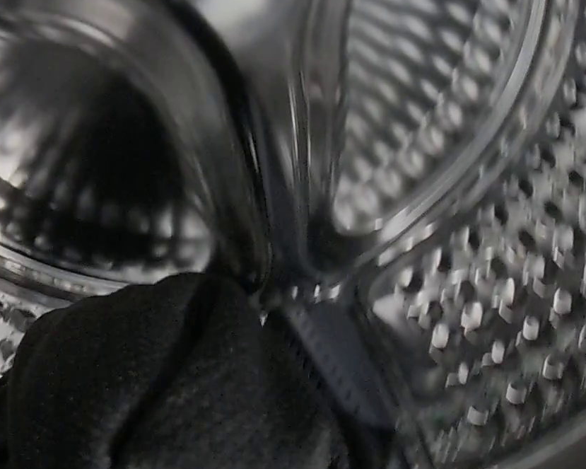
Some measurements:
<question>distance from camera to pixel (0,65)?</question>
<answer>0.146 m.</answer>
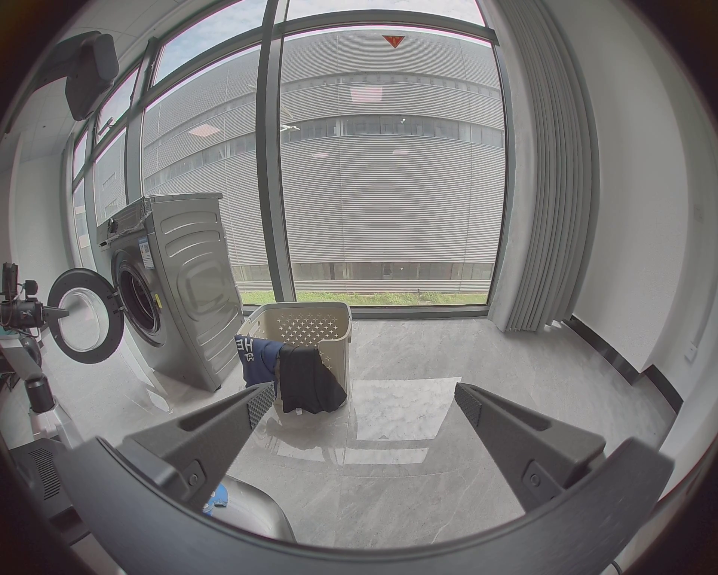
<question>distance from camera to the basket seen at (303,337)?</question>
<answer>0.814 m.</answer>
